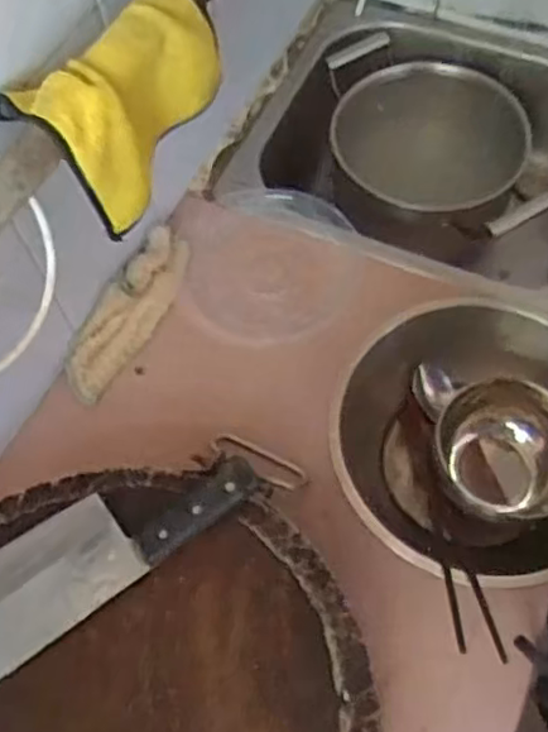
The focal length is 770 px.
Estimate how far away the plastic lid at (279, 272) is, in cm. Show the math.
Edge pixels: (186, 272), (359, 272)
Actual size ~ 16.5 cm
Apparent size = 359 - 186 = 173 px
Depth = focal length * actual size / apparent size = 770 * 16.5 / 173 = 73.4 cm
